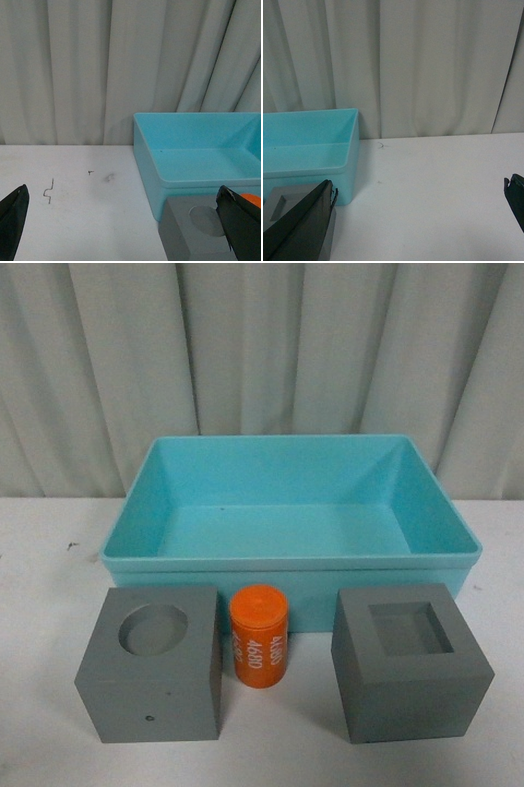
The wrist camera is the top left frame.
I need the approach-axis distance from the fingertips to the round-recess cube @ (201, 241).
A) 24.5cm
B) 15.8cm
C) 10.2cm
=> C)
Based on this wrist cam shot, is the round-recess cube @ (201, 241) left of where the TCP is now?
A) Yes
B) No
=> B)
